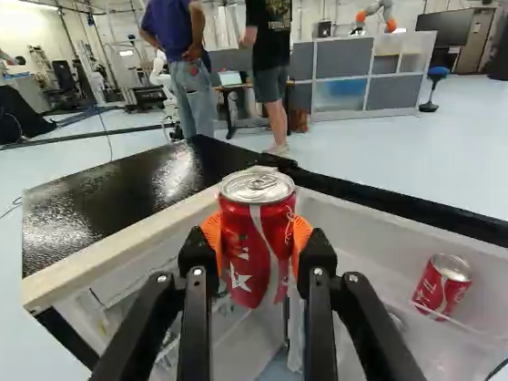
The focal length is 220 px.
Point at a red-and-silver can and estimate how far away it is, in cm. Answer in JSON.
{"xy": [446, 280], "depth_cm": 31.0}
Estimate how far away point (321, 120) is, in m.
3.747
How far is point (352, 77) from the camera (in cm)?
340.5
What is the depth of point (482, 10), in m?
6.274
